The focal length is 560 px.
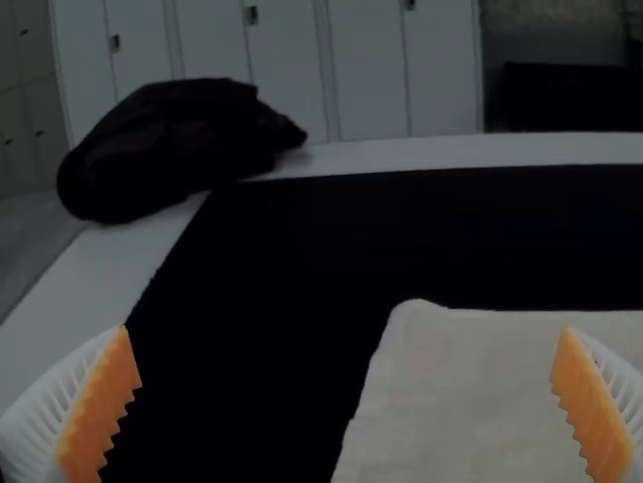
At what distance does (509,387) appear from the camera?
0.397 metres

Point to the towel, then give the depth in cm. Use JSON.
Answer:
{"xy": [482, 393], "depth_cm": 39.5}

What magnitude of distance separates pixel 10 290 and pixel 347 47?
249.4cm

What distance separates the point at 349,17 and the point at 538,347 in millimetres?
3208

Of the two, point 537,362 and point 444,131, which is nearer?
point 537,362

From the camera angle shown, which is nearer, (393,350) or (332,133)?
(393,350)

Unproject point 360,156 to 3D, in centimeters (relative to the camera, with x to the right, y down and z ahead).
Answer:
(1.8, -17.7, 102.4)

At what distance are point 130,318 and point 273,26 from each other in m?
3.127

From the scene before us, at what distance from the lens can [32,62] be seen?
10.309 ft

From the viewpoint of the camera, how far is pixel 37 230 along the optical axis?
117.43 inches

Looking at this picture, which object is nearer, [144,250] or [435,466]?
[435,466]

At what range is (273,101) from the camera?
11.426 feet

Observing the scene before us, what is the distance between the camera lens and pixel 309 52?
10.975 ft

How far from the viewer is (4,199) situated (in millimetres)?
3623

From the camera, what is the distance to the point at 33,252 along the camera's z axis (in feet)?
8.839

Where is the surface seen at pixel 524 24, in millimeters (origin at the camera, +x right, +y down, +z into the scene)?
(1305, -1697, 3641)

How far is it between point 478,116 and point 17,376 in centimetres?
342.1

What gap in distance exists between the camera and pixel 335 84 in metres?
3.436
